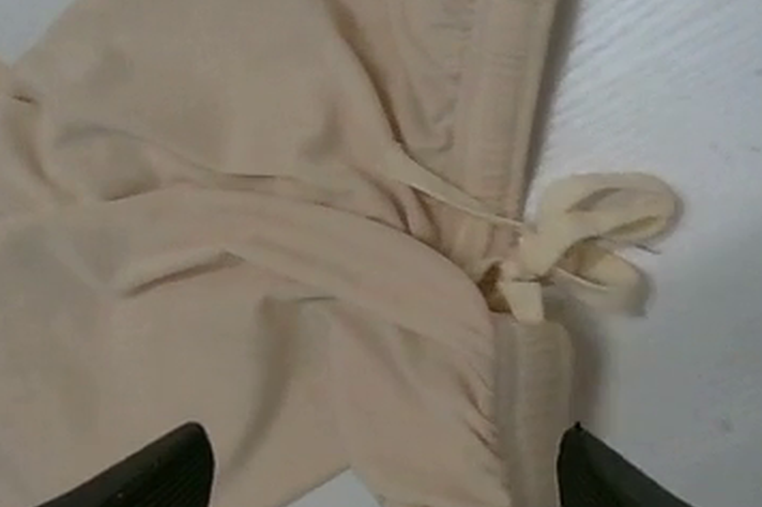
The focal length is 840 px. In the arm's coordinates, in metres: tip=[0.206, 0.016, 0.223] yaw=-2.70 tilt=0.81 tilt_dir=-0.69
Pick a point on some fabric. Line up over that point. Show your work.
Fabric: pixel (225, 210)
Spot straight below the gripper: (615, 305)
Gap right in the image ≈ -0.188 m
Gap up in the image ≈ 0.036 m
Image right, in the arm's axes = (cos(yaw), sin(yaw)) = (cos(-2.70), sin(-2.70)) = (-0.904, -0.427)
Image up, in the arm's axes = (-sin(yaw), cos(yaw)) = (0.427, -0.904)
Move = gap right · image right + gap up · image up = -0.188 · (-0.904, -0.427) + 0.036 · (0.427, -0.904) = (0.185, 0.048) m
New position = tip + move = (0.206, 0.016) + (0.185, 0.048) = (0.391, 0.064) m
Distance to move = √(0.185² + 0.048²) = 0.191 m
Already lined up (within 0.02 m)? 0.191 ≥ 0.02, so no
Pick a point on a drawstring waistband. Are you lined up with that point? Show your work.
Drawstring waistband: pixel (591, 214)
Spot straight below the gripper: (615, 305)
Gap right in the image ≈ -0.009 m
Gap up in the image ≈ 0.036 m
Image right, in the arm's axes = (cos(yaw), sin(yaw)) = (cos(-2.70), sin(-2.70)) = (-0.904, -0.427)
Image up, in the arm's axes = (-sin(yaw), cos(yaw)) = (0.427, -0.904)
Move = gap right · image right + gap up · image up = -0.009 · (-0.904, -0.427) + 0.036 · (0.427, -0.904) = (0.024, -0.029) m
New position = tip + move = (0.206, 0.016) + (0.024, -0.029) = (0.230, -0.013) m
Distance to move = √(0.024² + (-0.029)²) = 0.038 m
Lined up (within 0.02 m)? 0.038 ≥ 0.02, so no
